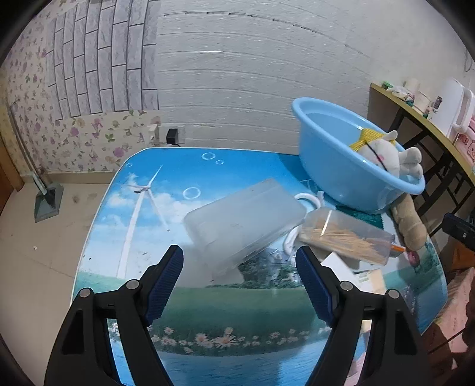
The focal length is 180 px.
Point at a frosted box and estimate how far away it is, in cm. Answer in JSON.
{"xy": [243, 220], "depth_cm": 16.1}
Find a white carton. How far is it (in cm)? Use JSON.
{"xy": [339, 267], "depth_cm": 12.8}
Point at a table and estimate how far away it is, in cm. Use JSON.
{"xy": [142, 214], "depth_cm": 18.5}
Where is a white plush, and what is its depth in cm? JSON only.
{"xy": [386, 157], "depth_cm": 19.1}
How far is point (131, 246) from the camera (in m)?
0.157
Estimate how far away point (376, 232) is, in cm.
12.7
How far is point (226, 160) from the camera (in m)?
0.271
